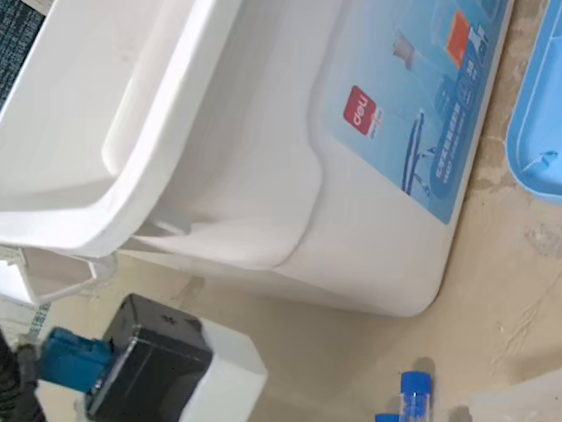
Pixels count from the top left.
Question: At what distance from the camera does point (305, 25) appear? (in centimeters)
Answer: 22.6 cm.

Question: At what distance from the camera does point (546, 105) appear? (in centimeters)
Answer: 27.7 cm.

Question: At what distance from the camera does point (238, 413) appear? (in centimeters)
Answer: 19.4 cm.

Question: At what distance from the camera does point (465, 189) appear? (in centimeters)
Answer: 30.2 cm.

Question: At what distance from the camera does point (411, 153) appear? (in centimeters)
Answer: 26.8 cm.

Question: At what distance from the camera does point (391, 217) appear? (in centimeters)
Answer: 26.2 cm.

